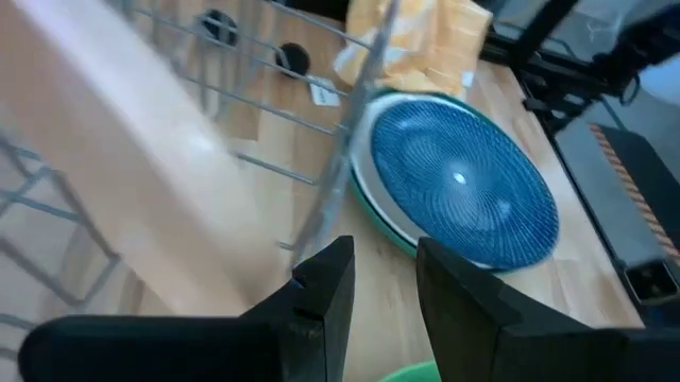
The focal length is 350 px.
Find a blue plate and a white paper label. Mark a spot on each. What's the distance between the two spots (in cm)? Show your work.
Blue plate: pixel (463, 184), depth ≈ 37.8 cm
White paper label: pixel (326, 99), depth ≈ 42.6 cm
Offset in the image plane ≈ 18.6 cm
Depth offset = 42.6 - 37.8 = 4.8 cm
Distance = √(offset in the image plane² + depth offset²) = √(18.6² + 4.8²) = 19.2 cm
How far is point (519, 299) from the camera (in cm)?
6.6
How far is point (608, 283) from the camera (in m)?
0.41
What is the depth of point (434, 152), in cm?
38.8
